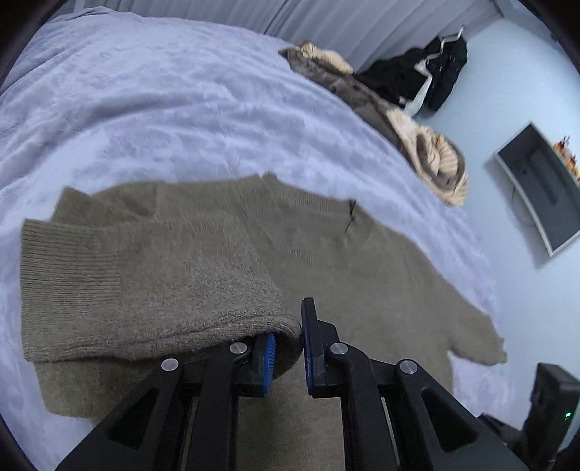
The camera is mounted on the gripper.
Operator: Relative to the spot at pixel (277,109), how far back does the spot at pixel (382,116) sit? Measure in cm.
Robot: Approx. 18 cm.
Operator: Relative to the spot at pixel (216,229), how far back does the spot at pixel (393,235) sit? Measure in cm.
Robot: Approx. 16 cm.
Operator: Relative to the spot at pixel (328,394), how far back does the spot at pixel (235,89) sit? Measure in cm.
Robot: Approx. 25 cm.
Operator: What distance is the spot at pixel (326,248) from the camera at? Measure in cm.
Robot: Approx. 24 cm.
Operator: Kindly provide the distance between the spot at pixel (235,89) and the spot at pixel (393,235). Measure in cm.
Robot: Approx. 36 cm.
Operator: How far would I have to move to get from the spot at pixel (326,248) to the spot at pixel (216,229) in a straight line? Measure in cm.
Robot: Approx. 13 cm.
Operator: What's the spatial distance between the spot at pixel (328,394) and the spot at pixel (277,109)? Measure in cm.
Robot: Approx. 35 cm.
